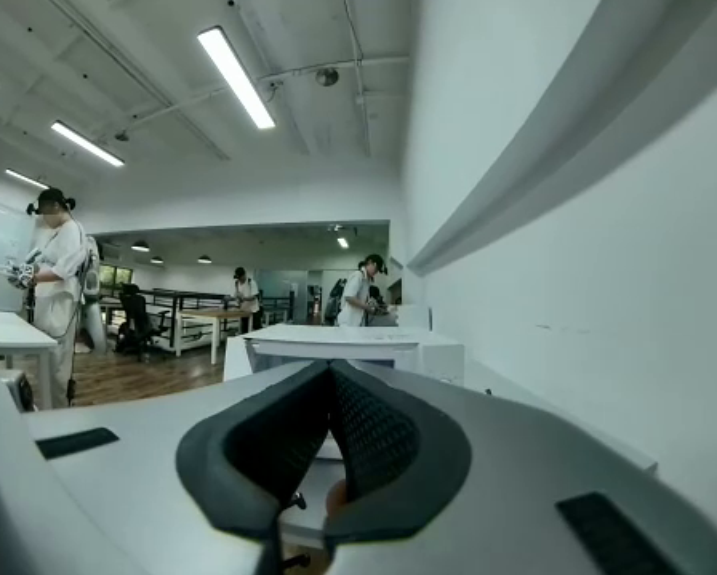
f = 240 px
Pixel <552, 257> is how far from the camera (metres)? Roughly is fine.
0.63m
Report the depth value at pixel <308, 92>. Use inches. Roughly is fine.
76in
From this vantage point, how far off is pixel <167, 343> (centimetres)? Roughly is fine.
316cm
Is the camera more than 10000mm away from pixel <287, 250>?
No
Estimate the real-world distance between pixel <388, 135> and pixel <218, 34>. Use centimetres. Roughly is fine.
213cm
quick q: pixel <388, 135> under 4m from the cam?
Yes
